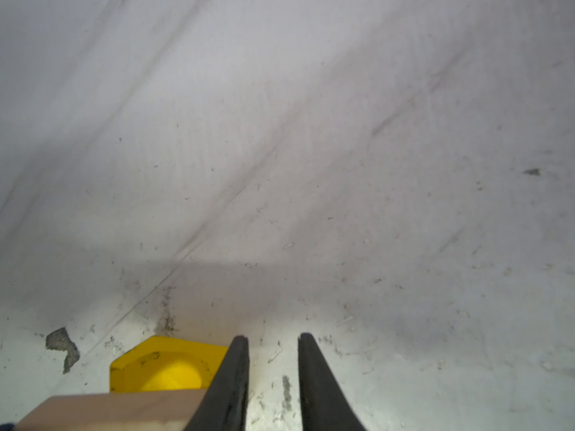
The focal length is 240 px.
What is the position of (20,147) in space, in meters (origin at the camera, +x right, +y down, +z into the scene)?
(-0.198, -0.047, 0.164)

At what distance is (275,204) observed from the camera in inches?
4.74

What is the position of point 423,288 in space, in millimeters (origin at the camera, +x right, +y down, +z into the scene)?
(56, 28, 106)

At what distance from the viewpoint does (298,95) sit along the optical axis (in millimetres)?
117

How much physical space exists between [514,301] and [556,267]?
18mm

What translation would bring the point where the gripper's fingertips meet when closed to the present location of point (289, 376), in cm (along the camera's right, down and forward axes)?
(0.9, 2.5, 2.4)

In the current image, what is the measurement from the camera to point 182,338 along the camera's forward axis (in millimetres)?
133

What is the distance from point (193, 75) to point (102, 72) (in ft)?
0.227

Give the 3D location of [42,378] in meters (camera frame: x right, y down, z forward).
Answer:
(-0.171, 0.106, 0.159)

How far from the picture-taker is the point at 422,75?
0.346 feet

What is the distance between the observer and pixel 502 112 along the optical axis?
10.0 centimetres

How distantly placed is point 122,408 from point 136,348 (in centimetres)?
4.1

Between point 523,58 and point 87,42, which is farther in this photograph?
point 87,42

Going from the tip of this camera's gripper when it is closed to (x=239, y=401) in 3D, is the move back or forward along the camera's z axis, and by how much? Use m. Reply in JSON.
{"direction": "back", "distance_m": 0.020}

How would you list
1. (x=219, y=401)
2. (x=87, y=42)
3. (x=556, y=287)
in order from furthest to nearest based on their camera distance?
(x=87, y=42) → (x=556, y=287) → (x=219, y=401)

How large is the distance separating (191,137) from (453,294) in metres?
0.142

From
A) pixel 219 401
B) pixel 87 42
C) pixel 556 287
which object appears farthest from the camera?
pixel 87 42

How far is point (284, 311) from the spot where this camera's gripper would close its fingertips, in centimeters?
2.6

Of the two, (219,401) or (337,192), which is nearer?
(219,401)

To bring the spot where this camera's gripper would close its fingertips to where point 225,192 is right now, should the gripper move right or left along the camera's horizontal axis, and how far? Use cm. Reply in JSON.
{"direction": "left", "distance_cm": 2.5}

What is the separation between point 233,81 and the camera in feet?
0.409

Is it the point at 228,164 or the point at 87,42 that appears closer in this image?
the point at 228,164

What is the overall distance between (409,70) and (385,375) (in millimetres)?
123

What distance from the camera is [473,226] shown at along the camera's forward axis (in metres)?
0.102

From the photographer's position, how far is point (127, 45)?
0.462ft

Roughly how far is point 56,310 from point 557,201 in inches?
10.68

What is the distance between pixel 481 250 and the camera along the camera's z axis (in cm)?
10.2
